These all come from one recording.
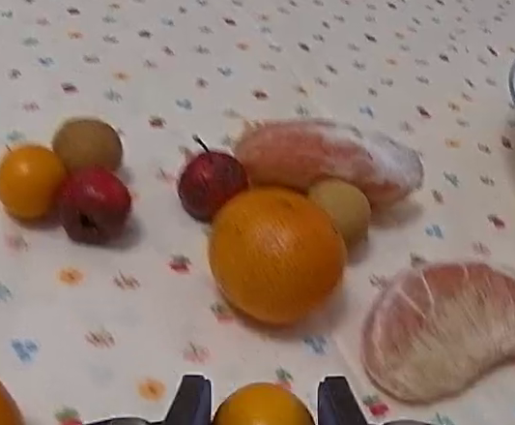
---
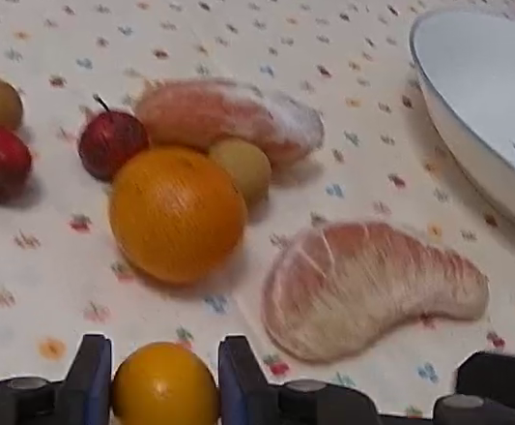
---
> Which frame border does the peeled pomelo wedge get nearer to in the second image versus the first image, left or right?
left
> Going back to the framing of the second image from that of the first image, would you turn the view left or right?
right
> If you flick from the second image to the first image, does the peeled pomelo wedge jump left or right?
right
